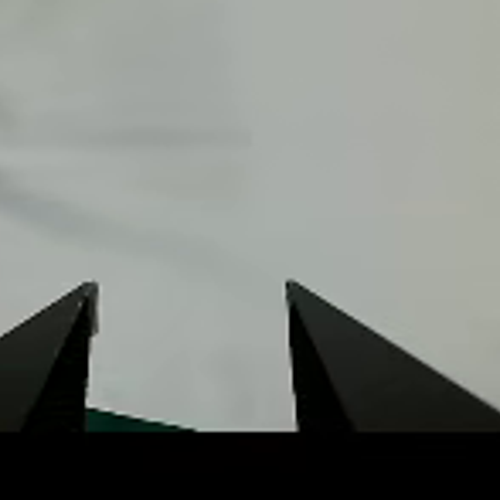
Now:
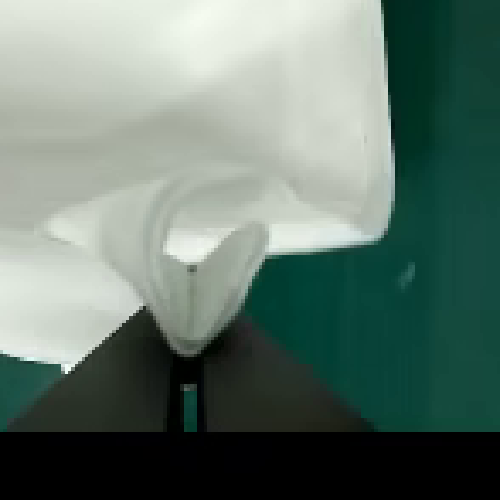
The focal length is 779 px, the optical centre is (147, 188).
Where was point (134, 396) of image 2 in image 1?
on the gripper
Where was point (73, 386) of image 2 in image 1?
on the gripper
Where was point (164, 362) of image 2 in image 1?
on the gripper
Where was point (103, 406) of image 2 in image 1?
on the gripper
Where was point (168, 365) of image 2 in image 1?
on the gripper
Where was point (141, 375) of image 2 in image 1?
on the gripper
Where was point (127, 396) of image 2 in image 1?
on the gripper
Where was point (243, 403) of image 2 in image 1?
on the gripper
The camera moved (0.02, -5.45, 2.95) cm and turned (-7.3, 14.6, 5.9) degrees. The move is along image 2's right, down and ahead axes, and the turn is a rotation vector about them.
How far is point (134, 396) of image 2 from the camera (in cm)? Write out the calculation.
Same point in image 1: it moves with the camera, so can't triangulate
Depth by eye ≈ 11.2 cm
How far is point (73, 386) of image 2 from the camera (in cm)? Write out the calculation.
Same point in image 1: it moves with the camera, so can't triangulate
Depth by eye ≈ 11.6 cm
